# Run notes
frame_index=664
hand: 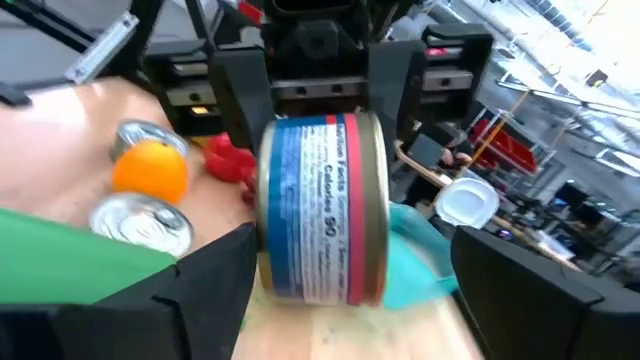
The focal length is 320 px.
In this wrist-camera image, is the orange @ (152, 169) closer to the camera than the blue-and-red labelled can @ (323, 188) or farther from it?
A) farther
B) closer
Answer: A
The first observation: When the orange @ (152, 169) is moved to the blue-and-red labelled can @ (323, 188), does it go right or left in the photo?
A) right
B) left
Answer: A
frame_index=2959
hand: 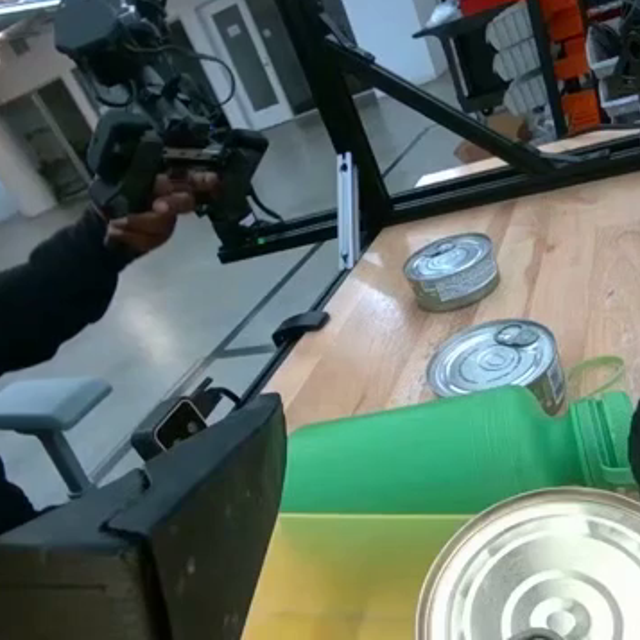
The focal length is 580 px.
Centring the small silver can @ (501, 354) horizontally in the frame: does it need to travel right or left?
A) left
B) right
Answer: A
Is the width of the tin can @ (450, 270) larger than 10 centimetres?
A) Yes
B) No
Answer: B
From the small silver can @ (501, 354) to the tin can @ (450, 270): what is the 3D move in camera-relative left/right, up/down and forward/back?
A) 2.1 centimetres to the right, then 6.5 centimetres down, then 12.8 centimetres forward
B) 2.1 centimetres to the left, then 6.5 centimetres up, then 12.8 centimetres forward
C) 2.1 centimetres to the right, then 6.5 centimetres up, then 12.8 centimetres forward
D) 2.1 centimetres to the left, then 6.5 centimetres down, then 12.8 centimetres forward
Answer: B
